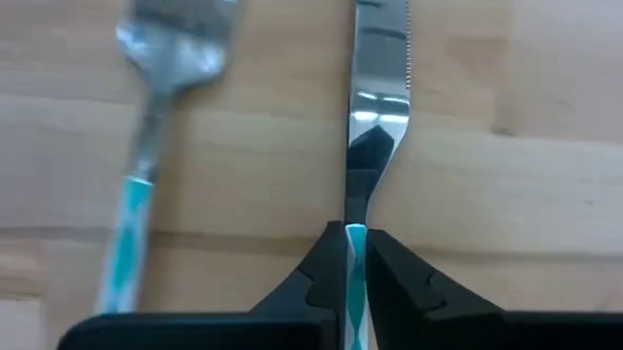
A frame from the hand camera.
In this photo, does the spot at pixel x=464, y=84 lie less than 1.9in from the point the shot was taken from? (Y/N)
N.
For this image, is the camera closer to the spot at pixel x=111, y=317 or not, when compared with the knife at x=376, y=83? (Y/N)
Y.
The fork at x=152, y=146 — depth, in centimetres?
9.9
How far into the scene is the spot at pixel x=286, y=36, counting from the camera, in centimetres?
9.7
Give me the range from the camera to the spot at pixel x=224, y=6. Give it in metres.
0.095
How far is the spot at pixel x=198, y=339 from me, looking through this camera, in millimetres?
35
